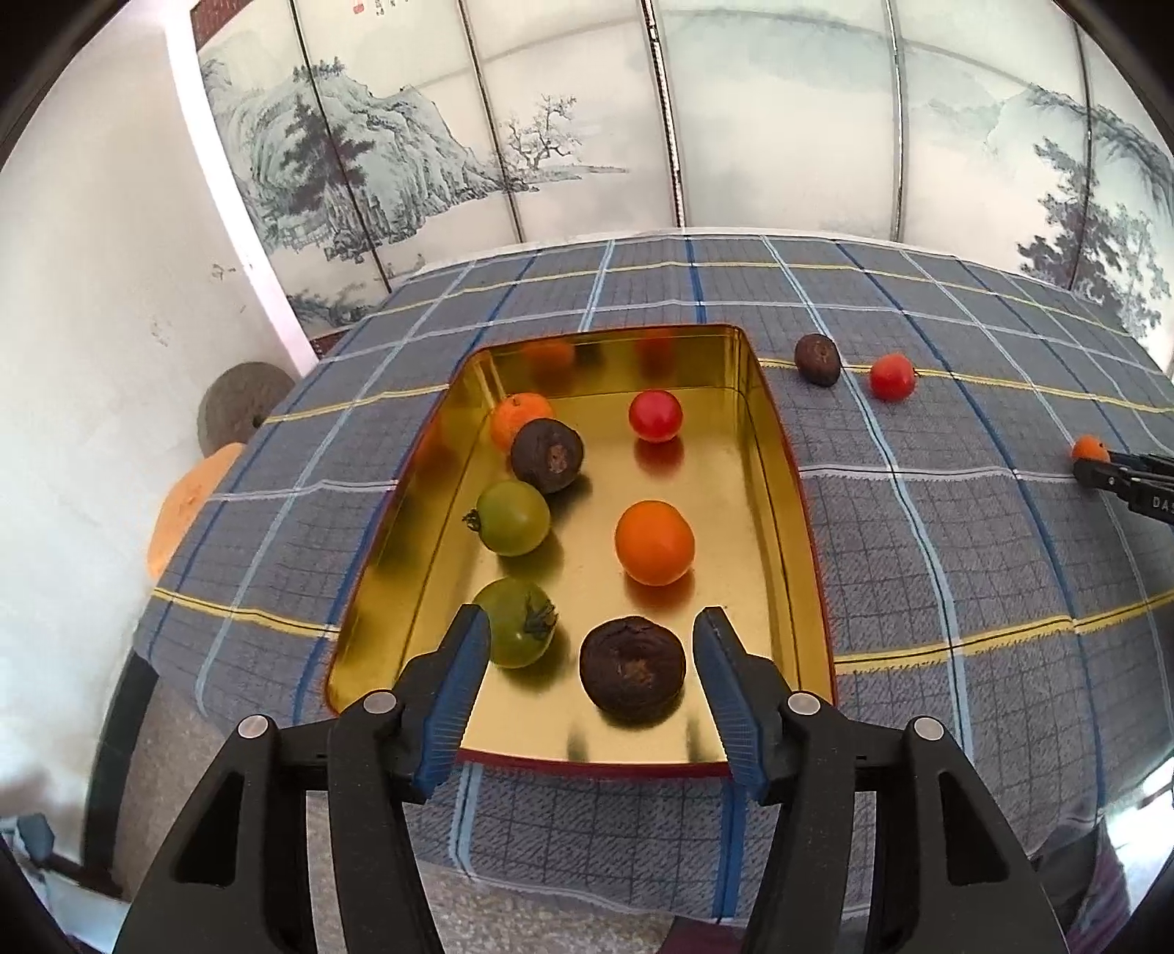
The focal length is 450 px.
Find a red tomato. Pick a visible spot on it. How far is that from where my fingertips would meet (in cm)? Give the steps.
Where the fingertips would meet: at (588, 614), depth ≈ 13.1 cm
Red tomato: at (654, 412), depth ≈ 24.2 cm
Forward = object depth − fingertip depth = 24.2 − 13.1 = 11.1 cm
Right of the fingertips ≈ 3.6 cm
Down from the fingertips ≈ -8.1 cm
Straight-line distance = √(forward² + right² + down²) = √(11.1² + 3.6² + (-8.1)²) = 14.2 cm
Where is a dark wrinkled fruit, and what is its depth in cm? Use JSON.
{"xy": [629, 660], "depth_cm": 15.1}
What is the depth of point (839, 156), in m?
0.609
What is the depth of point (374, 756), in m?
0.058
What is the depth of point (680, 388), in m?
0.286
